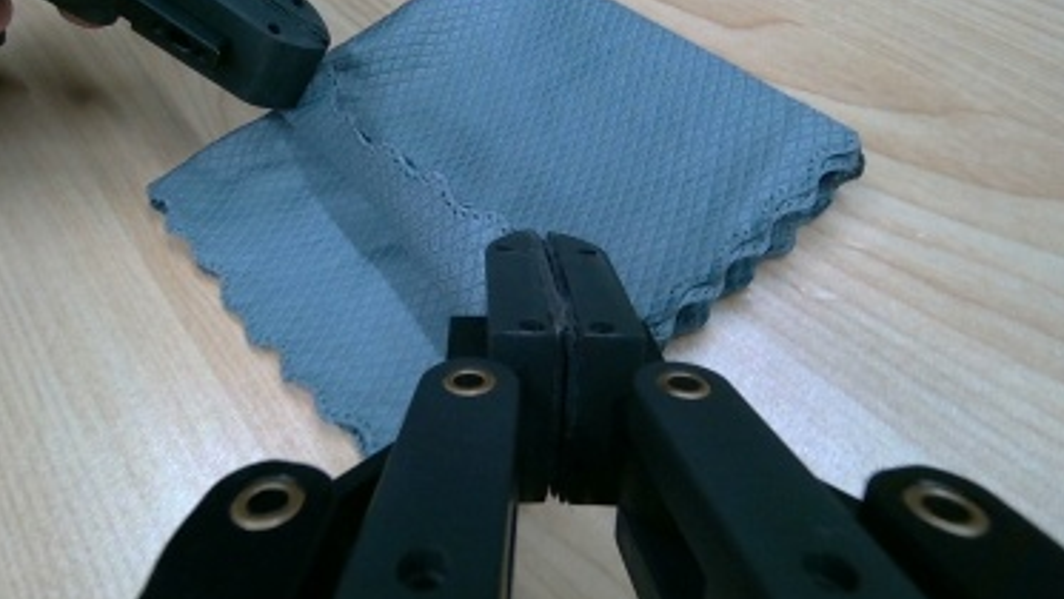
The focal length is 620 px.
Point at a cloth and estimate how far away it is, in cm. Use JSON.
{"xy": [514, 112], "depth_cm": 14.7}
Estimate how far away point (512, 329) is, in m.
0.076
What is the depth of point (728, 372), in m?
0.122
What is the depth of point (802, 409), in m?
0.116
